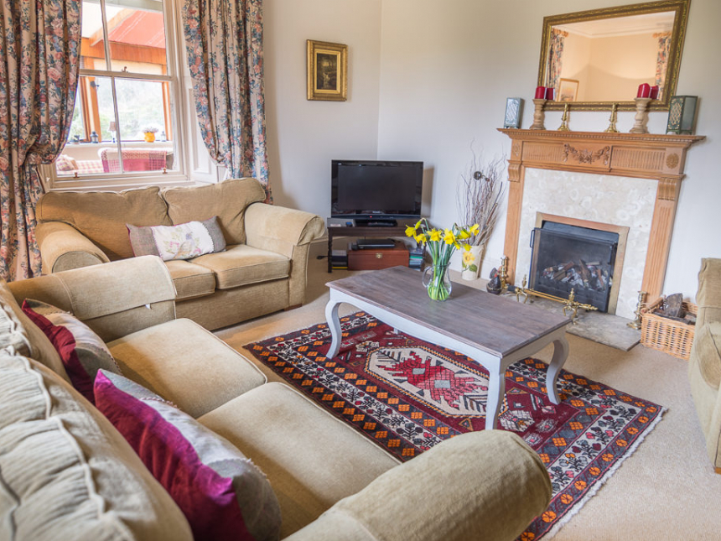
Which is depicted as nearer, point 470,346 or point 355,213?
point 470,346

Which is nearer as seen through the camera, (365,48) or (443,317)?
(443,317)

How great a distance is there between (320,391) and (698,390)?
5.78 ft

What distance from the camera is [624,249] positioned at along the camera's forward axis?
145 inches

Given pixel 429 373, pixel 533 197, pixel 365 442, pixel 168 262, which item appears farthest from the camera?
pixel 533 197

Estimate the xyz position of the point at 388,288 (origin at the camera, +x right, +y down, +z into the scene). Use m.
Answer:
(0.16, 0.10, 2.83)

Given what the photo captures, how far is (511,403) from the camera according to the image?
101 inches

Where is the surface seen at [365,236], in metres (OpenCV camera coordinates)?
(0.05, -0.31, 4.69)

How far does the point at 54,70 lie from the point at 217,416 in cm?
279

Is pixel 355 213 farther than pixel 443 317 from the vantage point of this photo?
Yes

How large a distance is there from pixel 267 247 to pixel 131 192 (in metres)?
0.98

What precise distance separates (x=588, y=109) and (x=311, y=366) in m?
2.68

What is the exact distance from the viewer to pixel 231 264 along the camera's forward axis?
133 inches

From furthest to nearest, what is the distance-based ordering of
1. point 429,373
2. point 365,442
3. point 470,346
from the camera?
point 429,373 > point 470,346 > point 365,442

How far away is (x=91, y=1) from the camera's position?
3.71 m

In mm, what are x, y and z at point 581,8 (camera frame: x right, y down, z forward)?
(1572, -1858, 3654)

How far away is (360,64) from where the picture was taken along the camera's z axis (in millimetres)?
5085

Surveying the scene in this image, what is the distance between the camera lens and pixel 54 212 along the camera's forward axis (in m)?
3.27

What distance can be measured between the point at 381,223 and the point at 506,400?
254 centimetres

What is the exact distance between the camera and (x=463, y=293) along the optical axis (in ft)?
9.01

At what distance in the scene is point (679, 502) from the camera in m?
1.91

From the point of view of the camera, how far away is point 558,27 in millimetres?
3775

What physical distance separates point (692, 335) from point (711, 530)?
5.06ft
